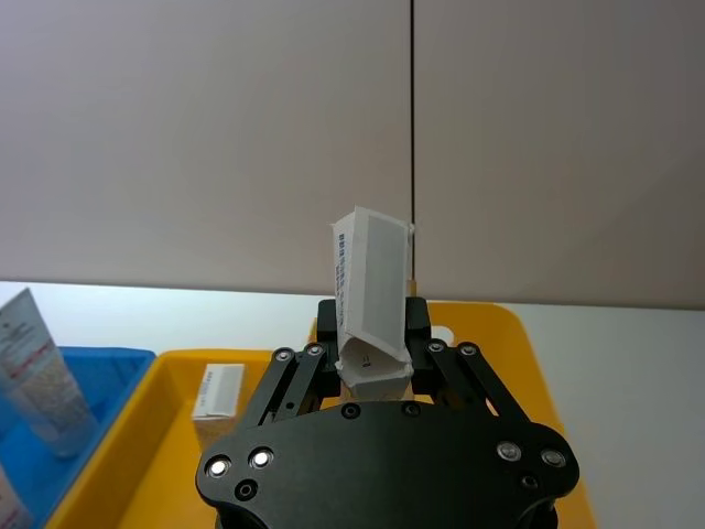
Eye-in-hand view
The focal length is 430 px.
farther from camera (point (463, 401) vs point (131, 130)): point (131, 130)
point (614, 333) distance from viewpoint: 57 centimetres
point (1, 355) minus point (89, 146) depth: -23 centimetres
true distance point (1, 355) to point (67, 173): 35 centimetres
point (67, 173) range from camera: 61 centimetres
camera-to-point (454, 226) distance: 57 centimetres
